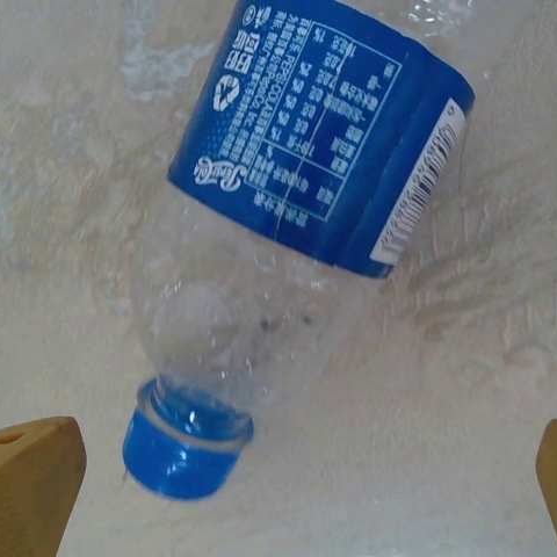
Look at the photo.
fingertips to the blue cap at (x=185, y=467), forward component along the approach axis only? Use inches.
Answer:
0.3 inches
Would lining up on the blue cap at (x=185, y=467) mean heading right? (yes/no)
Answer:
no
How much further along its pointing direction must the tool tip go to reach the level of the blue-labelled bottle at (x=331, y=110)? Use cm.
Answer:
1.5 centimeters
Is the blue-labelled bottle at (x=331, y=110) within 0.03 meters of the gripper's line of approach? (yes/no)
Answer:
no
